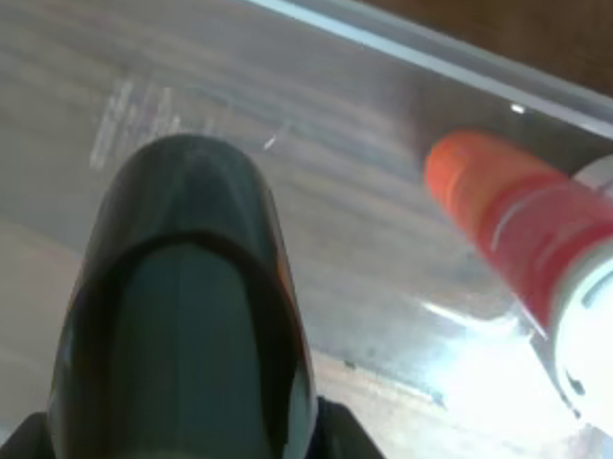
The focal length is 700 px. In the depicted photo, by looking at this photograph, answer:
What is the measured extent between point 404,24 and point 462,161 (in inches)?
2.12

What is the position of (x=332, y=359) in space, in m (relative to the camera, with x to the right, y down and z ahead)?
(0.008, 0.050, 0.279)

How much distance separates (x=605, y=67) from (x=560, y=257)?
0.402ft

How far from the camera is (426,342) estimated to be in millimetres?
276

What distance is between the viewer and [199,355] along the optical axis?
0.083 meters

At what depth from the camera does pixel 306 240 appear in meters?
0.261

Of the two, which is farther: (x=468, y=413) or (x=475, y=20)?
(x=468, y=413)

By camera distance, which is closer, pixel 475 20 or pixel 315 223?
pixel 475 20

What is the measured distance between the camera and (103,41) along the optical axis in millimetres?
233

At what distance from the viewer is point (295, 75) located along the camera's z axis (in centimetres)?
24.1

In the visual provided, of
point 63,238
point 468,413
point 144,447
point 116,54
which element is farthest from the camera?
point 468,413

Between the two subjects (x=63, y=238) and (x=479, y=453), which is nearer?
(x=63, y=238)

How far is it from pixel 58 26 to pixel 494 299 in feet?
0.606

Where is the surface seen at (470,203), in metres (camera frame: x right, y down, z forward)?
(0.041, -0.007, 0.194)

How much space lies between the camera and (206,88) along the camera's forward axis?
24.1 centimetres

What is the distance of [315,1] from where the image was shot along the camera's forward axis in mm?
140

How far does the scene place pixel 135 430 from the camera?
0.076m

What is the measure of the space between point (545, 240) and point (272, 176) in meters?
0.117

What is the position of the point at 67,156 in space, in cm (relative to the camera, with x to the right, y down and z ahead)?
(-8.9, -2.7, 24.8)

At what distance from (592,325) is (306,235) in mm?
134

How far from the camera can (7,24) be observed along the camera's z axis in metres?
0.230

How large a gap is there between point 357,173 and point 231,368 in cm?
17.6

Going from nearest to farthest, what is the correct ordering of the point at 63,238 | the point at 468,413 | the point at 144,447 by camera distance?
1. the point at 144,447
2. the point at 63,238
3. the point at 468,413
